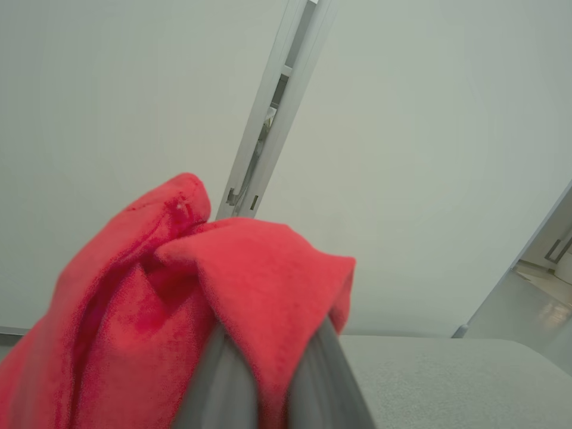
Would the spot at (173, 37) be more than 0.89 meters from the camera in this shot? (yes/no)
No
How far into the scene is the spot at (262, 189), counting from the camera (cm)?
62.3
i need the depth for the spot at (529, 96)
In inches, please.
29.9
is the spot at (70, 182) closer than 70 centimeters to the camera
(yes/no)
Yes
